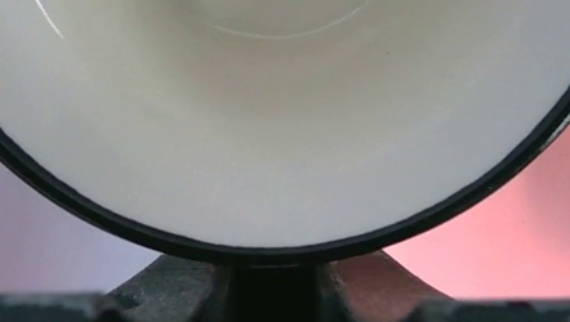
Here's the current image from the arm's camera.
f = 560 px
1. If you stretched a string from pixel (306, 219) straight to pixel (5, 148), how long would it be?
0.042 m
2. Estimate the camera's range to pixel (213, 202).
0.084 m
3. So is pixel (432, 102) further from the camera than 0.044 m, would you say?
yes
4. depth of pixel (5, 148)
0.074 m
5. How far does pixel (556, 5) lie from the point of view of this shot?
0.079 m
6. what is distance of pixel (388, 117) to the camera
0.093 m
